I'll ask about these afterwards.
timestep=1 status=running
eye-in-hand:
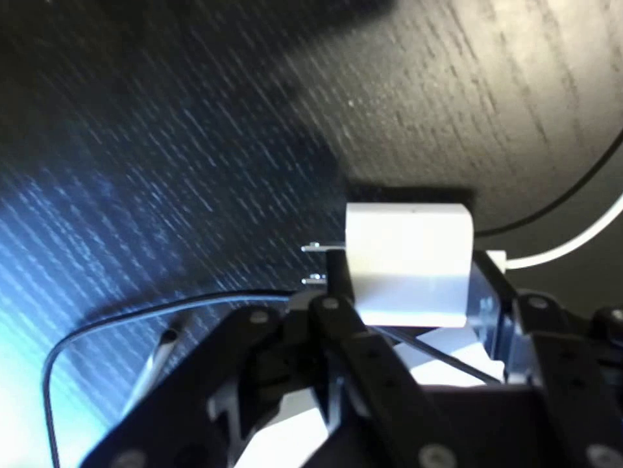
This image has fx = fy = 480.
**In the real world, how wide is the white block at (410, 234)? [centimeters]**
4.1 cm wide.

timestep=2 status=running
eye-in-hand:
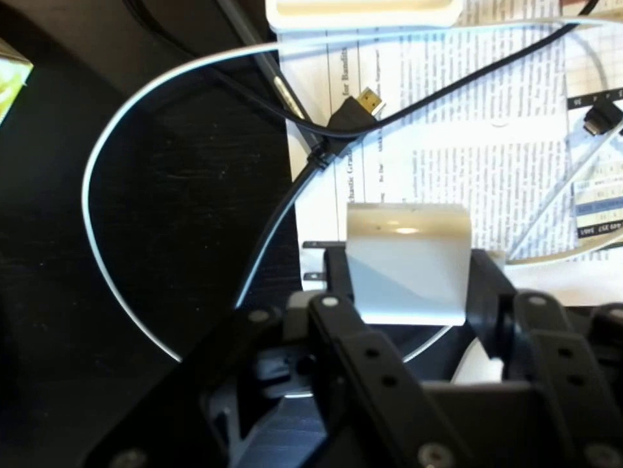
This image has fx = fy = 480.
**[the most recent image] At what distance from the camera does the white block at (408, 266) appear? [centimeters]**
The white block at (408, 266) sits about 16.0 cm away.

